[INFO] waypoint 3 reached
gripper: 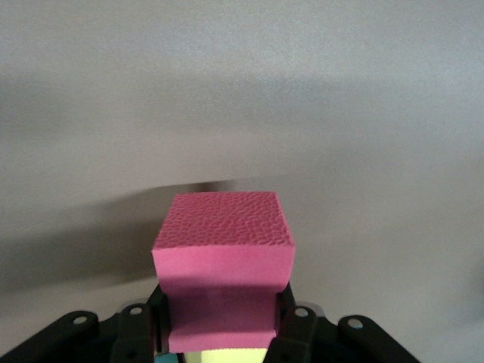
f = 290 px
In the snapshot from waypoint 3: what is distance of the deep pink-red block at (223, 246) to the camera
about 11.8 cm
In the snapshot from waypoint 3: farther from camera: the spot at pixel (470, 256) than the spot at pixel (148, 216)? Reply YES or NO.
YES
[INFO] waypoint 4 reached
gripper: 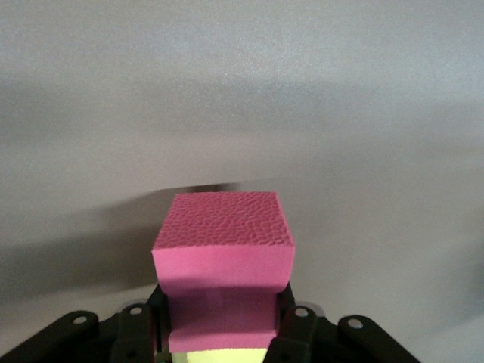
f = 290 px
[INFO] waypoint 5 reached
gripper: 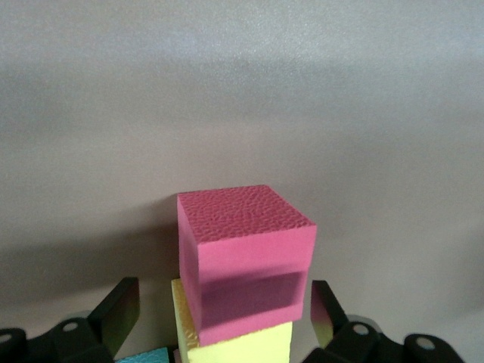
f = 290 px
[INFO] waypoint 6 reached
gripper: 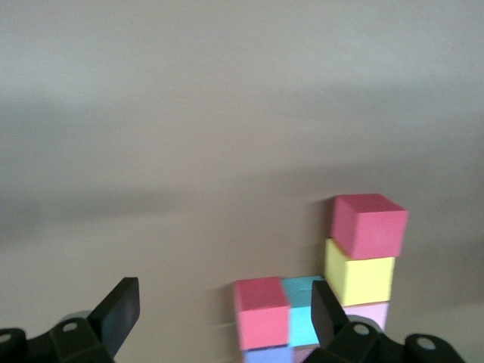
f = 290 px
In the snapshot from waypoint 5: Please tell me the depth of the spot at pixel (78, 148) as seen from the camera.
about 14.6 cm
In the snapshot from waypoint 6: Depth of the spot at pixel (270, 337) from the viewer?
about 36.1 cm
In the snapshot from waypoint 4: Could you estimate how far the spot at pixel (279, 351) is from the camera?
about 8.6 cm
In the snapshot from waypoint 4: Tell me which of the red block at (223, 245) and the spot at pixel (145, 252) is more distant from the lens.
the spot at pixel (145, 252)
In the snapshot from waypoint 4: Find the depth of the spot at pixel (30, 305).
about 17.5 cm
